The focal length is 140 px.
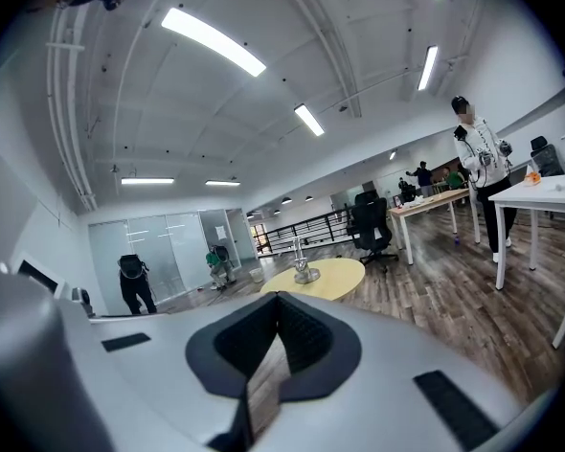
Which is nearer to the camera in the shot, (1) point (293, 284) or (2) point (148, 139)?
(1) point (293, 284)

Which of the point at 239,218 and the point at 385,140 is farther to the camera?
the point at 239,218

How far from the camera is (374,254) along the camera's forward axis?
6.892 feet

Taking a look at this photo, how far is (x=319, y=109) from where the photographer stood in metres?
3.072

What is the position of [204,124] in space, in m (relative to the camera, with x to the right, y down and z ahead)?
(-1.792, -2.366, 2.672)

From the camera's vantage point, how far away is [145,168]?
2.961 metres

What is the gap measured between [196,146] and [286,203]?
4.158 meters

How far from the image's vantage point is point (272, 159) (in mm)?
5051

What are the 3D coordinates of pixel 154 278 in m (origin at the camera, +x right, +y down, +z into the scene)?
(-3.510, 1.484, 3.091)

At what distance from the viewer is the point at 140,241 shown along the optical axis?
3019 mm

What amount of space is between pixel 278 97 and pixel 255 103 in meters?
0.529

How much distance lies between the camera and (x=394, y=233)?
3.239 m

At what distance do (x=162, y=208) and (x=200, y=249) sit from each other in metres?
1.814

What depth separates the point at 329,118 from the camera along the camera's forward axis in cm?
339.6

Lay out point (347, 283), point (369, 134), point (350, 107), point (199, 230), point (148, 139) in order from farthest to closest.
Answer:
point (199, 230)
point (369, 134)
point (350, 107)
point (148, 139)
point (347, 283)

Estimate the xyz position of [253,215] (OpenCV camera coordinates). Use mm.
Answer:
(-1338, -461, 6557)

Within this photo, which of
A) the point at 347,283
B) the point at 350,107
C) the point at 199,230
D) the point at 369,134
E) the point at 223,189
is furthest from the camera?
the point at 223,189

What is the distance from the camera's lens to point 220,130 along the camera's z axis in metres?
3.098

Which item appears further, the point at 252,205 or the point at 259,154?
the point at 252,205

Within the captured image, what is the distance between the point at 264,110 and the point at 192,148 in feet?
7.285

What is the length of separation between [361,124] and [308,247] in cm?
427.3

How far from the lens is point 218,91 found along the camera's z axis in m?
1.998

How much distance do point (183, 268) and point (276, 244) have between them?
3.621 meters
